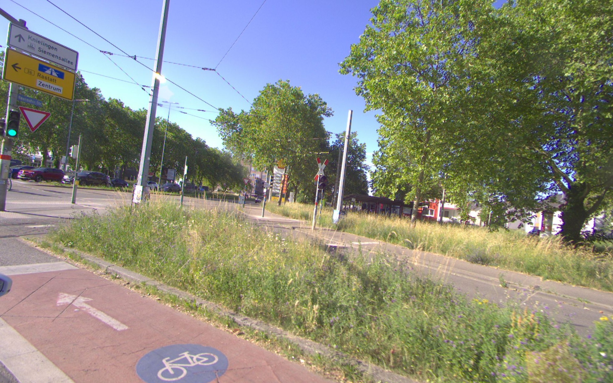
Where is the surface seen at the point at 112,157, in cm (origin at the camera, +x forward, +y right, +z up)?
(5738, -3556, 753)

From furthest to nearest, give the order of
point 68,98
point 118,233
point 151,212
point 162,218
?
point 68,98 > point 151,212 > point 162,218 > point 118,233

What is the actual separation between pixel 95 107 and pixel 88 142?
38.4 ft

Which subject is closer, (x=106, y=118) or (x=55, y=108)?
(x=55, y=108)

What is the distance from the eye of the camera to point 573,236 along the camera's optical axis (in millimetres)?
21734

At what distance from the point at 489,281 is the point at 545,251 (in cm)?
325

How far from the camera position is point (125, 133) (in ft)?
197

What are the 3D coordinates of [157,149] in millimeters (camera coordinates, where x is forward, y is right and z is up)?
(68914, -32953, 10667)

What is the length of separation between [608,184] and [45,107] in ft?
219

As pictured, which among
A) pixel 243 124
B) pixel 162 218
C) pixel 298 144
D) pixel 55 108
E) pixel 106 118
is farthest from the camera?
pixel 106 118

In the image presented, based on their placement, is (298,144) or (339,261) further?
(298,144)

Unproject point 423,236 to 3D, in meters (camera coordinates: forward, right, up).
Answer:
(14.18, 5.20, -1.60)

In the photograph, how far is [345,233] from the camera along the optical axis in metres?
17.4

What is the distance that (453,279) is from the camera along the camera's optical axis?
8951mm

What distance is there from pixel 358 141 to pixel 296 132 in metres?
25.9

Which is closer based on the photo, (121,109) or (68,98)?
(68,98)

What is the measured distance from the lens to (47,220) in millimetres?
9851

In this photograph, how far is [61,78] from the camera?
11130 millimetres

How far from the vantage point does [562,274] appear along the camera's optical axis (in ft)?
32.3

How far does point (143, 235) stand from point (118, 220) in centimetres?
71

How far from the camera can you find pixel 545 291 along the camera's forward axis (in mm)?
8140

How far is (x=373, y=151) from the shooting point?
18357 mm

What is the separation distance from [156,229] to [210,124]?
122 ft
